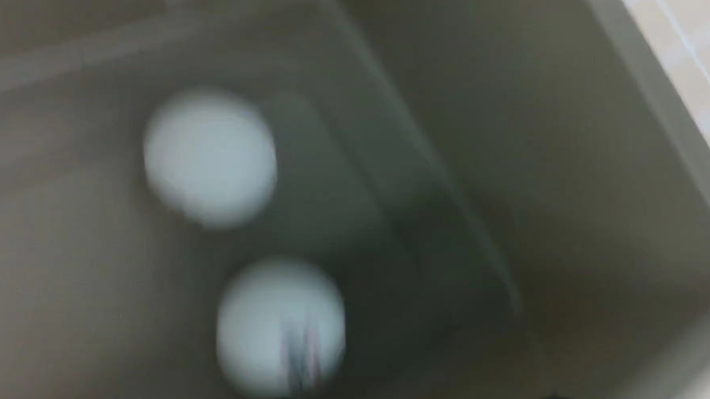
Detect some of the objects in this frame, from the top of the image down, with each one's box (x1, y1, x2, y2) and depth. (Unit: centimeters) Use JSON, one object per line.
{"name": "white ball", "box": [144, 89, 277, 229], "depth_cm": 22.9}
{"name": "white ball", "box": [217, 259, 345, 398], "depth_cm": 24.7}

